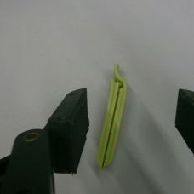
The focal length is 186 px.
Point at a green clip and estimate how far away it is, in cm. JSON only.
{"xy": [112, 121], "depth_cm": 12.1}
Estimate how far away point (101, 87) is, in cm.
13.2
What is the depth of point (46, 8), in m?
0.153
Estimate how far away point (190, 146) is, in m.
0.083
